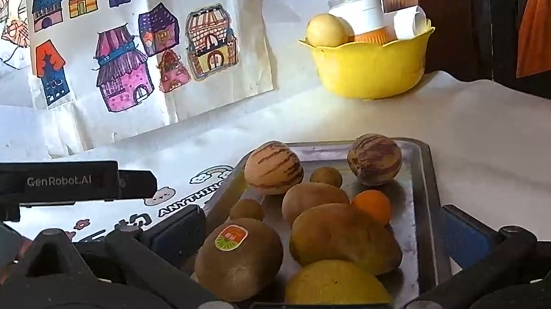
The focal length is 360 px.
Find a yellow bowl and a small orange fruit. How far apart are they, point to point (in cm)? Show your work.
Yellow bowl: at (357, 70), depth: about 49.9 cm
Small orange fruit: at (370, 201), depth: about 26.7 cm
Gap in the image plane: about 13.5 cm
Depth gap = 49.9 - 26.7 = 23.2 cm
Distance = sqrt(gap in the image plane^2 + depth gap^2) = sqrt(13.5^2 + 23.2^2) = 26.8 cm
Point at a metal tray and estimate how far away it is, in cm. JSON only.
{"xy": [413, 192], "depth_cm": 30.7}
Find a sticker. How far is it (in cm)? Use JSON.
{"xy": [233, 235], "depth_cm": 21.1}
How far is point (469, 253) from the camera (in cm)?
9.7
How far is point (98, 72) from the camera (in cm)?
40.4
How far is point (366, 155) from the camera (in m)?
0.314
